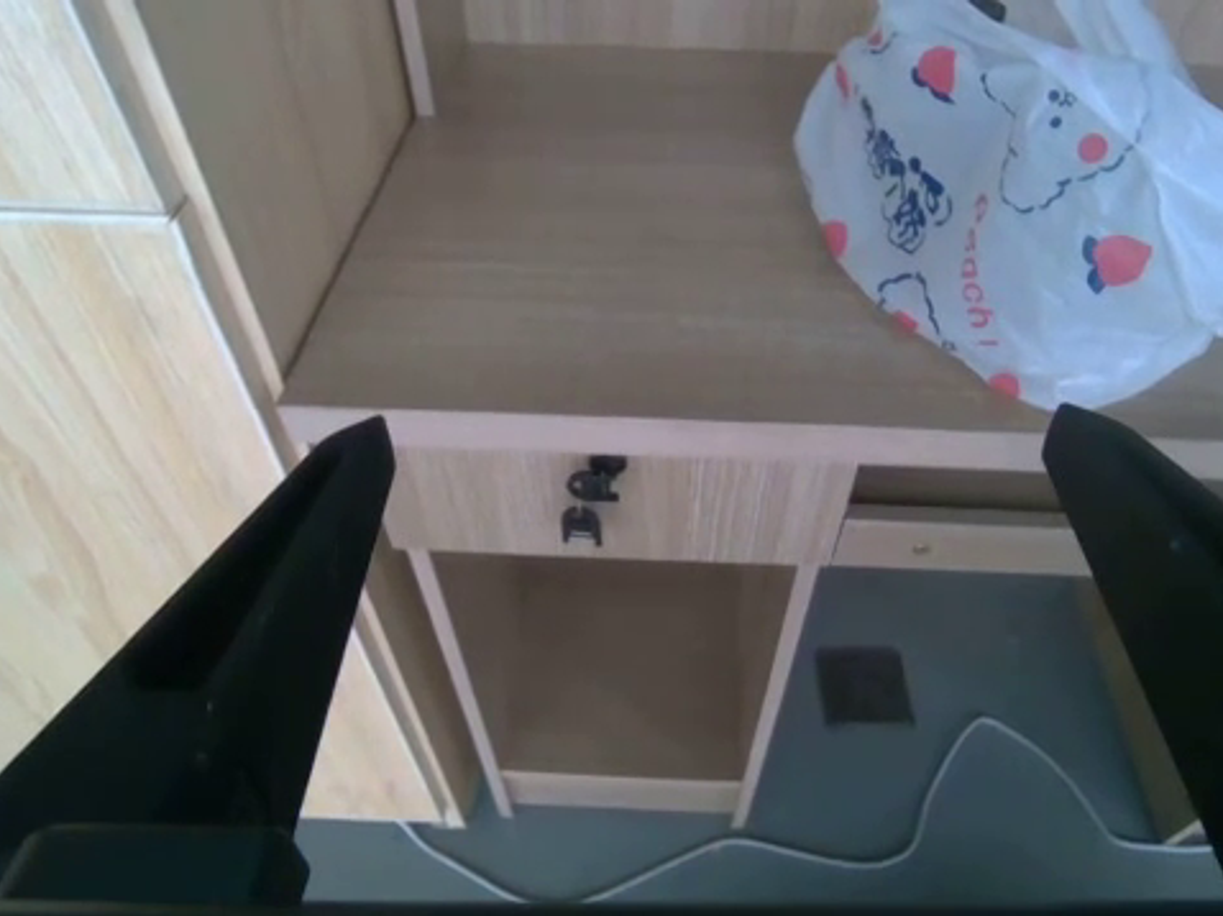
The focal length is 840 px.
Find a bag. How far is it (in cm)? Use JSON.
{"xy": [1050, 193], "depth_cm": 36.8}
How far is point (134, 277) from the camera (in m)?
0.400
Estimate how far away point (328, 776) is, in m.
0.832
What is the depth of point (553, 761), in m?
0.921
